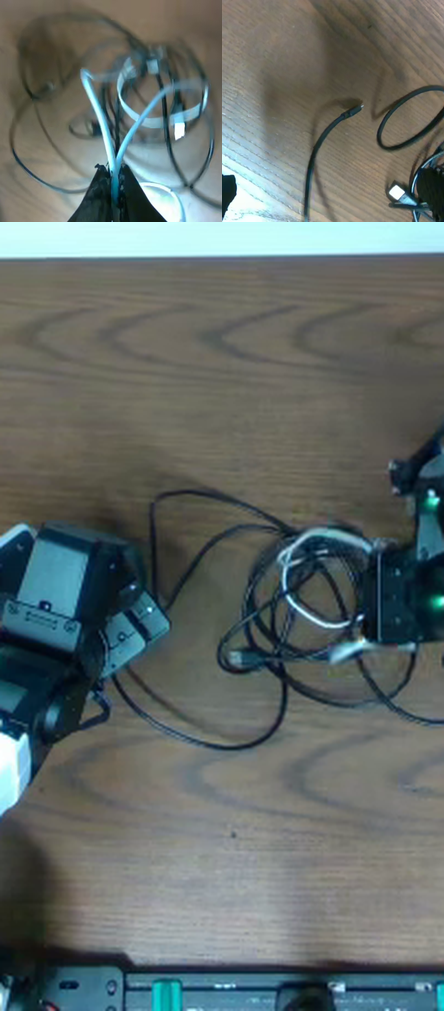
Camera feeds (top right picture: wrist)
Tell me the distance between the camera and pixel 287,75.
A: 39.6 centimetres
B: 19.0 centimetres
C: 9.1 centimetres
B: 19.0 centimetres
Are the camera and pixel 253,54 less than 30 centimetres apart?
A: Yes
B: No
A: Yes
How much further from the camera does pixel 354,135 appear to be than pixel 245,145?
A: 3.2 centimetres
B: 2.1 centimetres
C: 4.9 centimetres
A: 3.2 centimetres
please estimate depth for pixel 345,84
A: 20.7 centimetres
B: 29.5 centimetres
A: 20.7 centimetres
Does pixel 372,163 appear closer to the camera than pixel 257,176 in this picture?
A: No
B: Yes
A: No
Not the pixel distance, the real one: how far is pixel 354,135 from pixel 245,145?
A: 5.5 centimetres
B: 21.3 centimetres
C: 42.1 centimetres
D: 10.8 centimetres
D: 10.8 centimetres
In the actual world, pixel 257,176 is how far from pixel 287,75?
A: 9.9 centimetres
B: 6.1 centimetres
A: 9.9 centimetres
